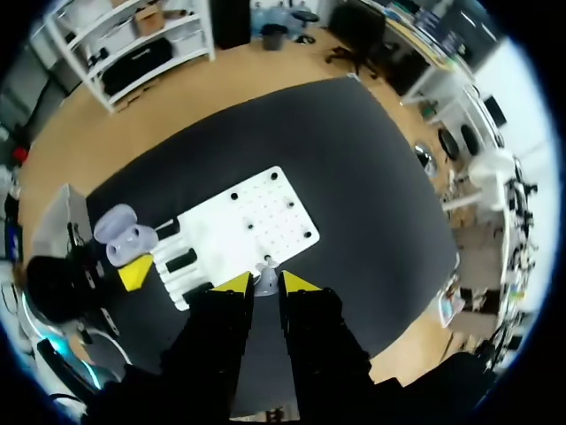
nearer the camera? the spot at column 135, row 145 or the spot at column 327, row 233
Answer: spot at column 327, row 233
Estimate depth: the spot at column 149, row 88. Report lengths in m.
Answer: 1.266
What's the range from the camera to the spot at column 170, row 65? Report lengths in m.
Answer: 1.181
Is the spot at column 287, row 100 further away from the camera than the spot at column 189, row 275? Return a boolean.
Answer: True
How far off is the spot at column 189, row 275 from the spot at column 174, row 214? Report lengths in m.
Answer: 0.117
Can you tell how far the spot at column 174, row 214 is from the camera? Report lengths in m.
Answer: 0.321
I'm wondering how far the spot at column 327, row 233 is from the spot at column 287, row 100. Report lengths in m.
Answer: 0.312
What is the direct line distance between the spot at column 135, row 145 and the spot at column 149, row 88? Report lengths in m.
Answer: 0.692
